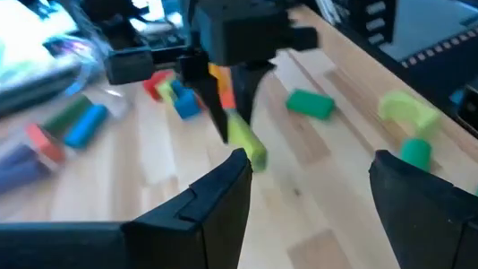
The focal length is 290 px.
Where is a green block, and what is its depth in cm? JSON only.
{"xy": [312, 104], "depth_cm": 37.2}
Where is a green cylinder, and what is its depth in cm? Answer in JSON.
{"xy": [416, 147], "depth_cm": 28.2}
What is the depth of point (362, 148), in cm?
32.7
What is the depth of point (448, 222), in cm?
6.2
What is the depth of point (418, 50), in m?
1.721
